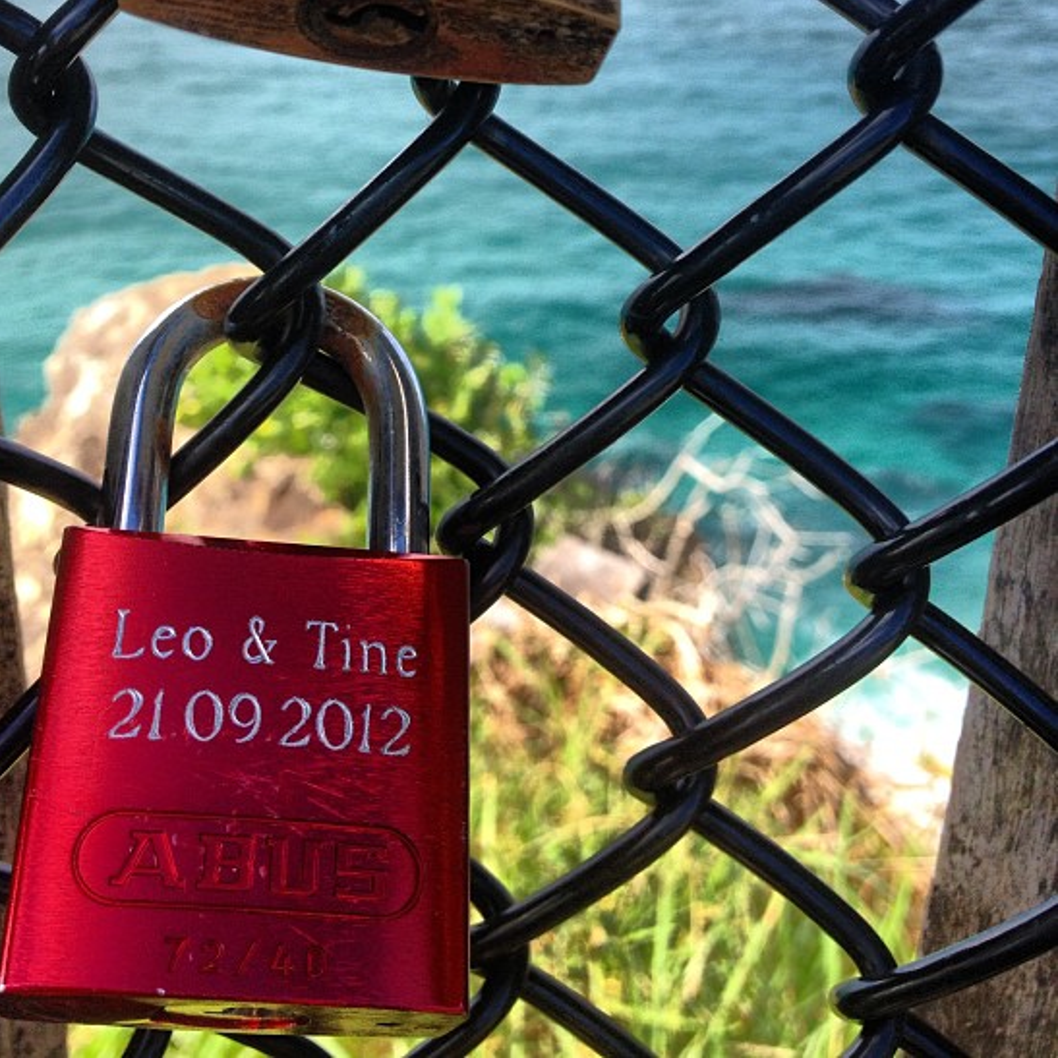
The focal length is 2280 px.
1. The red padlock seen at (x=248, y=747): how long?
6.8 cm
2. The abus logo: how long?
3.1 cm
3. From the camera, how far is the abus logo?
20.4 cm
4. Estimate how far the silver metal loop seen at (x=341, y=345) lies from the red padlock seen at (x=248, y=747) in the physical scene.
4.7 cm
